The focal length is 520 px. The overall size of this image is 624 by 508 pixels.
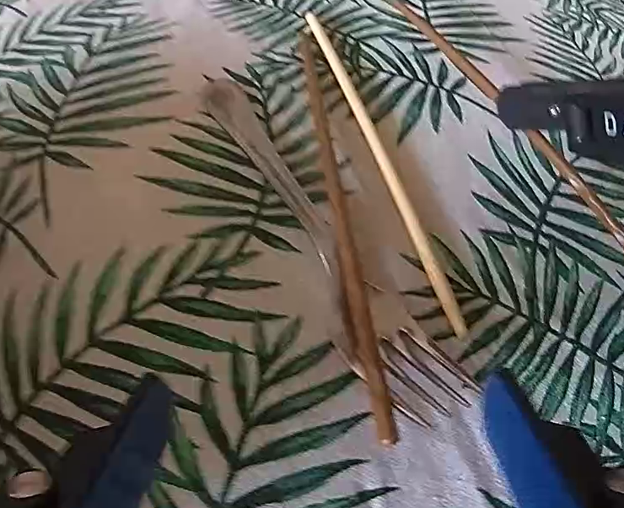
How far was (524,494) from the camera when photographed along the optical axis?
3.44 inches

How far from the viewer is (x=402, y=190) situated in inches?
7.51

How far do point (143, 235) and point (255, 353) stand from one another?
60 millimetres

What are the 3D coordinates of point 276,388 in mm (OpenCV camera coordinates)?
(-11, 39, 148)

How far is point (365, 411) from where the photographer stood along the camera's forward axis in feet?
0.477

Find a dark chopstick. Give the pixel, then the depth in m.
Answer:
(343, 236), 0.180 m

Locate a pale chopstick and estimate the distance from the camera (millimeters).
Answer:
[388,175], 195 millimeters

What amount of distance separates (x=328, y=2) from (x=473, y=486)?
254 millimetres

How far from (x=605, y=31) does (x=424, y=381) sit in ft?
0.943

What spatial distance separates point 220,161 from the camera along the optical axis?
0.650ft

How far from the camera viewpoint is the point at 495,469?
0.135 m

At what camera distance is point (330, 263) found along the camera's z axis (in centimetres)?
17.4

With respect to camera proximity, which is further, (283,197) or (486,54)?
(486,54)

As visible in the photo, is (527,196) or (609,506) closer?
(609,506)

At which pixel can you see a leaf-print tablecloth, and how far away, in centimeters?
[128, 143], 20.2 centimeters

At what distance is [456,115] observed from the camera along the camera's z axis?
0.222m

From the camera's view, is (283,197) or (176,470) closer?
(176,470)

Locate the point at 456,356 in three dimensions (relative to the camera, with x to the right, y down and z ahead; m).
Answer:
(0.045, 0.032, 0.156)

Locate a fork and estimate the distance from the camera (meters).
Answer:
(419, 375), 0.152 meters

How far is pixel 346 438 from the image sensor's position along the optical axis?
0.461 ft

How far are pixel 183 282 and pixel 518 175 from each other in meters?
0.140
